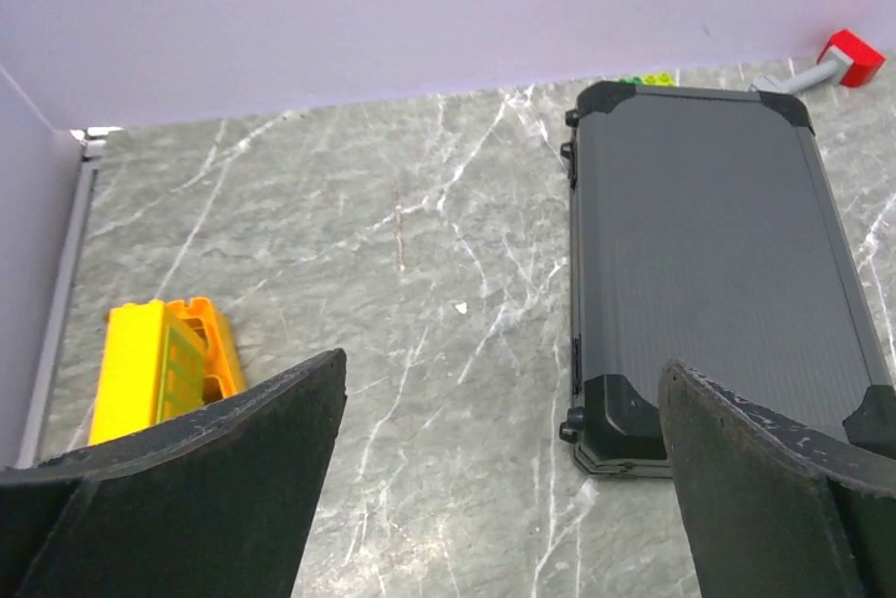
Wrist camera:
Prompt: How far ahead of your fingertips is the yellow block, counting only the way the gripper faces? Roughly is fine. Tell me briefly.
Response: 10 cm or so.

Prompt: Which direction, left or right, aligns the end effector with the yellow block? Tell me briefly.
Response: Pretty sure it's left.

